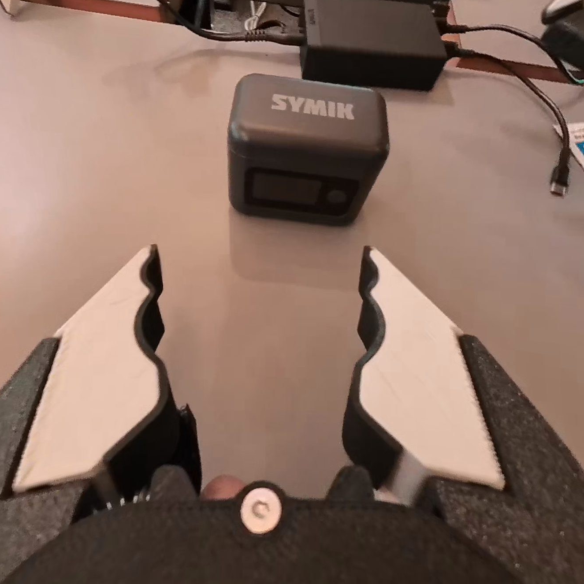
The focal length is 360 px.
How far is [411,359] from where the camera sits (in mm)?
85

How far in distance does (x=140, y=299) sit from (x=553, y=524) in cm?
9.7

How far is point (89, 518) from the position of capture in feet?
0.16

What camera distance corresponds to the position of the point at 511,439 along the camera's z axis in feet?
0.23

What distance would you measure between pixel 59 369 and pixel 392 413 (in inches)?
2.83

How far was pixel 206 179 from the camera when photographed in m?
0.21

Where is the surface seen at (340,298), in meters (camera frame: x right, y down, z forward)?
(0.024, 0.002, 0.192)

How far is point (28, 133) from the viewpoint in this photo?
206mm

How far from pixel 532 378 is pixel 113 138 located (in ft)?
0.90

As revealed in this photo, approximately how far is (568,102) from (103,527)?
1.273 feet

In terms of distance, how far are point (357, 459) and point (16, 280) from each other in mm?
183

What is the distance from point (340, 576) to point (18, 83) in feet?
1.03

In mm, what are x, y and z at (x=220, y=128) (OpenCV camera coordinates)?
(-49, -111, 231)

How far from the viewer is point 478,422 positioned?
0.238ft

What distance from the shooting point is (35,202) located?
0.19 m

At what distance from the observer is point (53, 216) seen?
0.610 feet

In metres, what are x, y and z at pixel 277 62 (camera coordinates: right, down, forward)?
(-0.013, -0.178, 0.267)

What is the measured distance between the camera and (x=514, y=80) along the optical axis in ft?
0.97
